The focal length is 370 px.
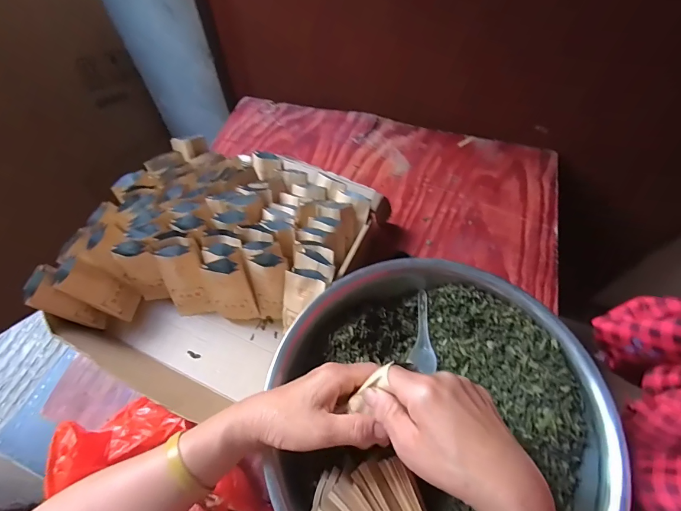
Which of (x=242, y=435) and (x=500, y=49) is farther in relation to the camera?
(x=500, y=49)

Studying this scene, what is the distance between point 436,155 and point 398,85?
0.666 feet

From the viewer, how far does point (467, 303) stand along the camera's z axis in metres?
0.44

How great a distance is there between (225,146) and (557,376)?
0.61 metres

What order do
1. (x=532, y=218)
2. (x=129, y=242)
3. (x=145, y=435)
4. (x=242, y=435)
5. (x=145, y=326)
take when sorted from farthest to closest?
1. (x=532, y=218)
2. (x=145, y=326)
3. (x=129, y=242)
4. (x=145, y=435)
5. (x=242, y=435)

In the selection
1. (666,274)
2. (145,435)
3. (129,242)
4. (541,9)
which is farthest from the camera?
(666,274)

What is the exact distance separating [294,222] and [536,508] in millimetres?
377

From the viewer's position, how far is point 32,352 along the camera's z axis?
1.09 m

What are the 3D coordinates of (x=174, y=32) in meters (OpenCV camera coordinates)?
(-0.349, -0.468, 0.781)

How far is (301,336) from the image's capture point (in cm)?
41.3

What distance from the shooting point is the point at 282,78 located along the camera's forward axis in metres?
0.74

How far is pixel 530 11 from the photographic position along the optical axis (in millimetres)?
658

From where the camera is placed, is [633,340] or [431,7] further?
[431,7]

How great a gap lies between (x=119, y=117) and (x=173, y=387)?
31.49 inches

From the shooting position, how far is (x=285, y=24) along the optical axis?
0.68 metres

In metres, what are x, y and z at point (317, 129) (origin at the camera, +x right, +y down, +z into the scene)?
(-0.043, -0.237, 0.699)

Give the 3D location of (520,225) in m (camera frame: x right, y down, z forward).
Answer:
(0.282, -0.047, 0.582)

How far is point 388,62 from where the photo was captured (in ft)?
2.45

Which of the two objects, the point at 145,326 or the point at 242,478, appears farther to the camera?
the point at 145,326

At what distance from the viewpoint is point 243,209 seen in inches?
19.11

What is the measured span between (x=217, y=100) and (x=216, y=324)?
58.1 centimetres

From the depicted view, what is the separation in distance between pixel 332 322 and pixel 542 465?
9.90 inches

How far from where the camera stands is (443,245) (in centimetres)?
57.1
